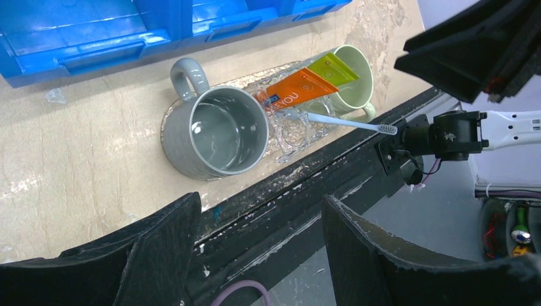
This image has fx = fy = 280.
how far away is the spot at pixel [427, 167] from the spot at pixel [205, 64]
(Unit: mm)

The distance is about 529 millimetres.

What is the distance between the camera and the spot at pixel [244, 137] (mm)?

I'd say 339 millimetres.

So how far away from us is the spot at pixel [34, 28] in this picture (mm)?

Roughly 266 millimetres from the viewpoint.

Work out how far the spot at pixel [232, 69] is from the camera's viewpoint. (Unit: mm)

That's 383 millimetres.

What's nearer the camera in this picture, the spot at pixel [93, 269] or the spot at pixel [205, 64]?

It's the spot at pixel [93, 269].

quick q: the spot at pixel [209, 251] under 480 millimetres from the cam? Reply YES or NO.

YES

